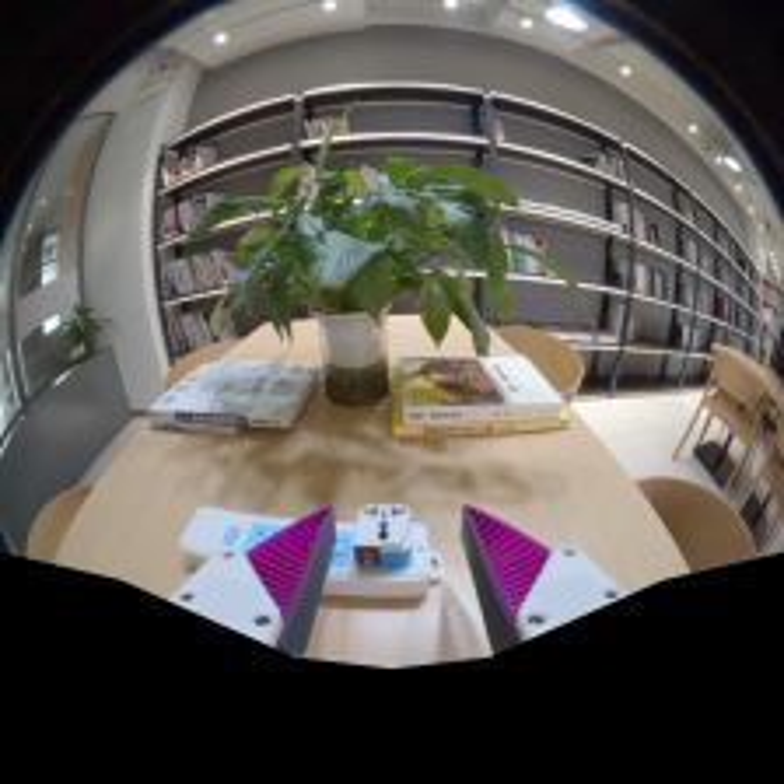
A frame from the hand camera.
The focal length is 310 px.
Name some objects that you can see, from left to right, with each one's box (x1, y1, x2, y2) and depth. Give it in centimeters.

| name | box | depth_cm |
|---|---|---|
| book | [147, 360, 318, 434] | 40.3 |
| wooden chair | [164, 340, 238, 392] | 76.3 |
| white power strip | [178, 508, 444, 598] | 19.6 |
| glass vase | [315, 312, 388, 406] | 39.7 |
| book | [388, 368, 570, 438] | 35.7 |
| book | [399, 357, 564, 424] | 38.0 |
| wooden chair | [494, 326, 584, 402] | 72.6 |
| book | [609, 259, 630, 287] | 166.8 |
| book | [612, 200, 630, 234] | 142.1 |

